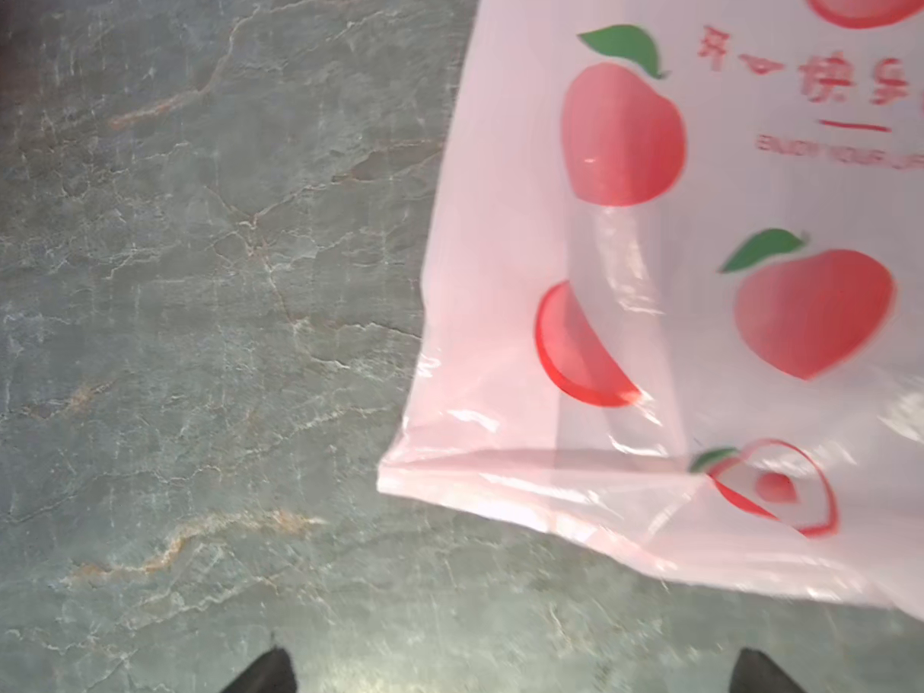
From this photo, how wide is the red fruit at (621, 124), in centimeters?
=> I'd estimate 5.1 centimeters.
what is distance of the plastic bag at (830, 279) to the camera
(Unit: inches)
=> 8.1 inches.
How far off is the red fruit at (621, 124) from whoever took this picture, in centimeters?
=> Somewhere near 20.9 centimeters.
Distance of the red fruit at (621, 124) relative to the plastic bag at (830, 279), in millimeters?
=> That's roughly 103 millimeters.
